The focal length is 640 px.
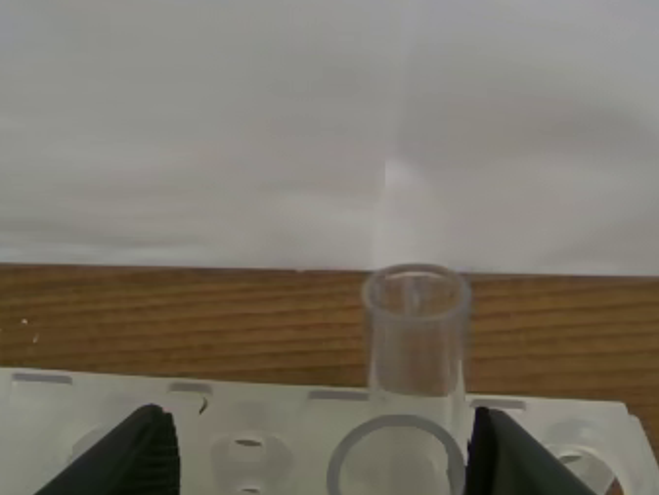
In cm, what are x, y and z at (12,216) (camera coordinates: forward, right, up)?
(28.4, -14.2, 1.4)

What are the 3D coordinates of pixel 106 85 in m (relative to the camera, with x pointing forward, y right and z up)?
(0.247, -0.087, 0.063)

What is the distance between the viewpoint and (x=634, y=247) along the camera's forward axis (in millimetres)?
303

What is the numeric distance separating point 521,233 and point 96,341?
0.633ft

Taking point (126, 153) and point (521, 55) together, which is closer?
point (521, 55)

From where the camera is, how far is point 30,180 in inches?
10.73

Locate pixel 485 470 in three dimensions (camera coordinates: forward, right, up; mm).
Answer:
(85, 21, -30)

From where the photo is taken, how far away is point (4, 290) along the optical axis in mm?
285

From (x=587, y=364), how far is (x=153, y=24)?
21.7 centimetres

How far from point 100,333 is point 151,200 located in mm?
61

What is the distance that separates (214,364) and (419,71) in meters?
0.140

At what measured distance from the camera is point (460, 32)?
23.7cm

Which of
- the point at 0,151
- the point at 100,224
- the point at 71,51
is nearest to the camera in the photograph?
the point at 71,51

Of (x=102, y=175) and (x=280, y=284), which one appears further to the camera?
(x=280, y=284)

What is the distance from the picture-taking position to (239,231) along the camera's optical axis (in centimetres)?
29.2

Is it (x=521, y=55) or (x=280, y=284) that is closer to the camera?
(x=521, y=55)

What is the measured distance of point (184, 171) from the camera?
272mm

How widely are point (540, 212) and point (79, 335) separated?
208mm

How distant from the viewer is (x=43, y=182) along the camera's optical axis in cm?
27.3

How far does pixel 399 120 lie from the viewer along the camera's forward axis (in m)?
0.259

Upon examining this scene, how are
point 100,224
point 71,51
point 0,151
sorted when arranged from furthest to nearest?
point 100,224 > point 0,151 > point 71,51

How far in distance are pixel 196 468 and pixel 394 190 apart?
0.170 meters

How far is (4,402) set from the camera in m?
0.145
